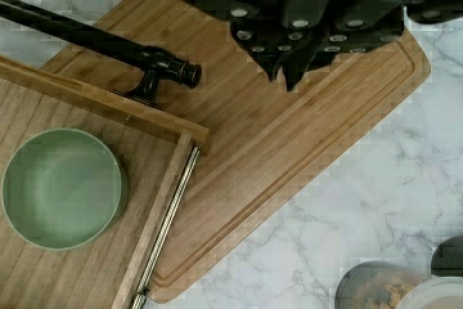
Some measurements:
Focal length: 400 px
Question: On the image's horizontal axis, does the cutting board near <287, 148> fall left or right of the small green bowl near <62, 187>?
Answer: right

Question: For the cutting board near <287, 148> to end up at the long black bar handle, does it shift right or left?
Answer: left

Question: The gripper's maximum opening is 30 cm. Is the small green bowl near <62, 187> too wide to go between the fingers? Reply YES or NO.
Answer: NO

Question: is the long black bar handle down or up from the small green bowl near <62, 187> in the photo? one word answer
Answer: up

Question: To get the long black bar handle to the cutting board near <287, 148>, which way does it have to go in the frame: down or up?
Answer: down

